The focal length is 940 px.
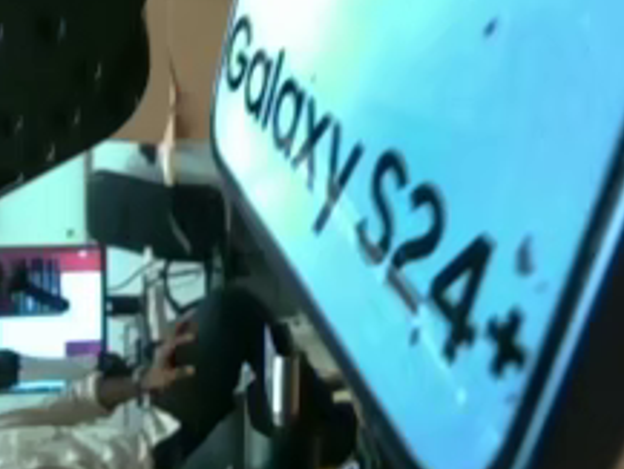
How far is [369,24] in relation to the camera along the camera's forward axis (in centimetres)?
7.2

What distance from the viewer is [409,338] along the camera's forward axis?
6.3 centimetres

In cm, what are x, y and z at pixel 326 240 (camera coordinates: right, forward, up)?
(0.1, 7.6, 0.0)

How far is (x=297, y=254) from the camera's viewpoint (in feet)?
0.27

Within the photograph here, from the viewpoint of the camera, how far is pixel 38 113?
0.22 m

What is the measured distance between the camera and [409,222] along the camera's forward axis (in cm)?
6.4

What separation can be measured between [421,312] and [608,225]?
18mm

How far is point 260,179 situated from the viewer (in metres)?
0.09

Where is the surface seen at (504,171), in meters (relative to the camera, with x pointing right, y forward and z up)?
(0.011, 0.055, 0.004)

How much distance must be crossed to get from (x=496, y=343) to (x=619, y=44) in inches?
0.72

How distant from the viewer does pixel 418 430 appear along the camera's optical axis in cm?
6.1

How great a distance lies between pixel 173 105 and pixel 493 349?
32.59 inches

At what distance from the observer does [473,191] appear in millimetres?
58

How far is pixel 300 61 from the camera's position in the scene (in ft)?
0.28

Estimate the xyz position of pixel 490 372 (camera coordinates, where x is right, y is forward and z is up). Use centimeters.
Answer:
(1.0, 5.5, -0.8)
